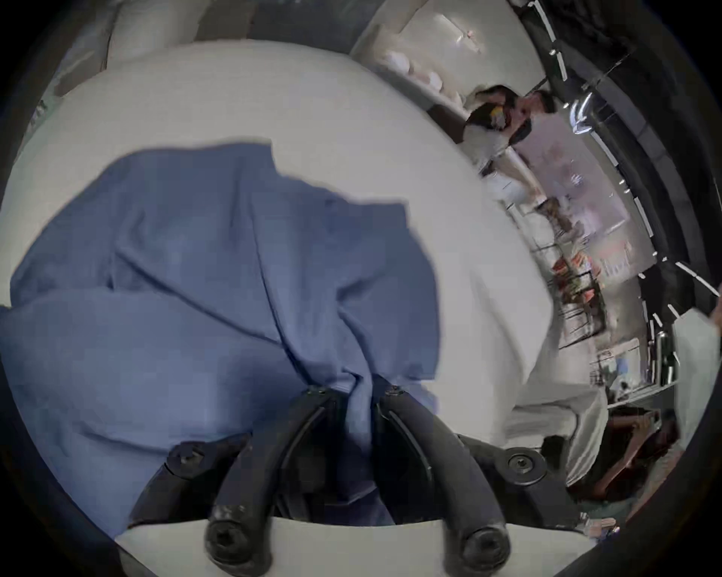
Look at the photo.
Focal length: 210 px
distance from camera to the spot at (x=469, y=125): 112cm.
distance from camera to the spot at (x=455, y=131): 119cm.
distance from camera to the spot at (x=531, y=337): 31cm.
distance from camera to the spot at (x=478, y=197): 41cm.
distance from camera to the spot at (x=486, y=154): 101cm.
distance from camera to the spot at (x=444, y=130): 126cm.
